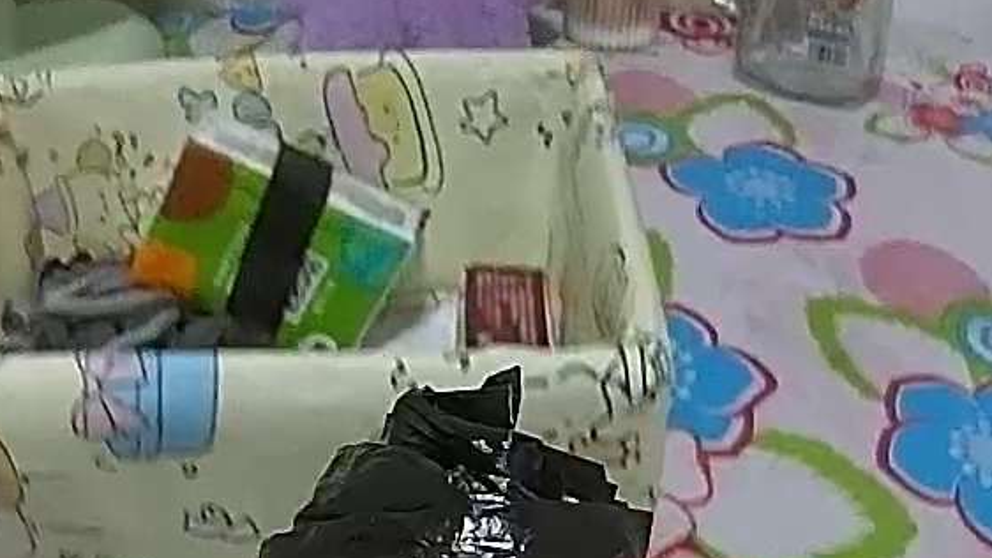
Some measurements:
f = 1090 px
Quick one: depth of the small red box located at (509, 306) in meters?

0.273 metres

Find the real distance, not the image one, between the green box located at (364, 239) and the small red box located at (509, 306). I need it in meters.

0.057 metres

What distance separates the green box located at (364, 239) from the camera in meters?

0.309 metres

